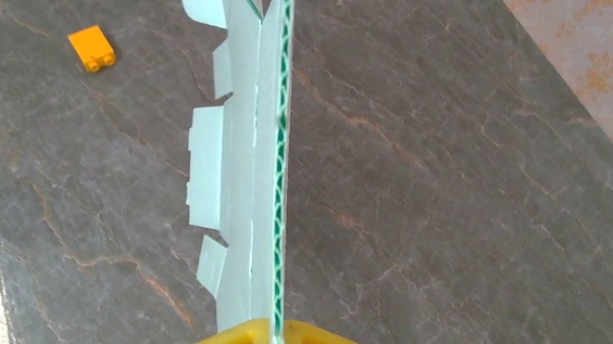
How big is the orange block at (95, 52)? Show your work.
Physical size ≈ 4.5 cm
Endpoints: (82, 29), (104, 68)
Apparent size = sqrt((104 - 82)^2 + (68 - 29)^2) = 45 px
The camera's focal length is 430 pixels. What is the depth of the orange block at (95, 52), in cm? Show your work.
Depth = focal length * physical size / apparent size = 430 * 4.5 / 45 = 43.0 cm
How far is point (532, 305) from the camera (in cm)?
40.2
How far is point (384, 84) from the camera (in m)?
0.48
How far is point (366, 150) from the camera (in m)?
0.44
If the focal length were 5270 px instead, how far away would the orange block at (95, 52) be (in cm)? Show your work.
Depth = focal length * physical size / apparent size = 5270 * 4.5 / 45 = 527.0 cm
